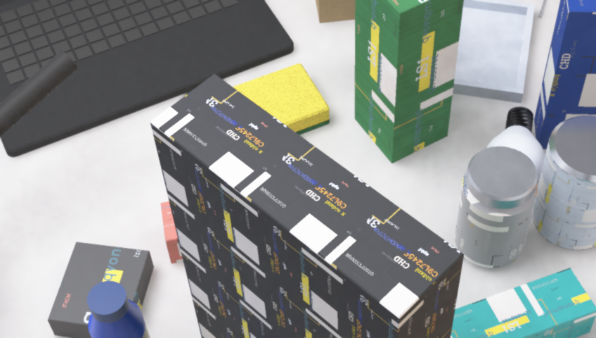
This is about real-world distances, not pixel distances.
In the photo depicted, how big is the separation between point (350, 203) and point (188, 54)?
1.742 ft

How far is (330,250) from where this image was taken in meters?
0.572

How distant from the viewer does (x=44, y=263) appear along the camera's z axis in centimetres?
93.9

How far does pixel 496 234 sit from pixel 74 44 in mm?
511

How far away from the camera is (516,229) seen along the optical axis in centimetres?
86.6

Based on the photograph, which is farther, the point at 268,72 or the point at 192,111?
the point at 268,72

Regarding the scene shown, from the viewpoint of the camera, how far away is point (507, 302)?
84.8 cm

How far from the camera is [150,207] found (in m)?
0.973

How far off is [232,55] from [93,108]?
6.25 inches

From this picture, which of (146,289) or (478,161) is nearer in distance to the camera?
(478,161)

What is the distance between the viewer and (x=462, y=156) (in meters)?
0.996

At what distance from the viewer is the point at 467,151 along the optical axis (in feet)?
3.282

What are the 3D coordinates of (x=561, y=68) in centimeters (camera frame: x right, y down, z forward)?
(23.8, -9.0, 90.7)

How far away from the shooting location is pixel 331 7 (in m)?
1.102

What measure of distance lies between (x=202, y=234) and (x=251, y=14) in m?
0.471

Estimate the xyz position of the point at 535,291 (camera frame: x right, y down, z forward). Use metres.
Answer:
(0.202, 0.104, 0.854)

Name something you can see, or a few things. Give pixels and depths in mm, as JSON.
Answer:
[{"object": "jar", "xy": [495, 206], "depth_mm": 841}, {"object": "tray", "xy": [493, 49], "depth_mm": 1080}]
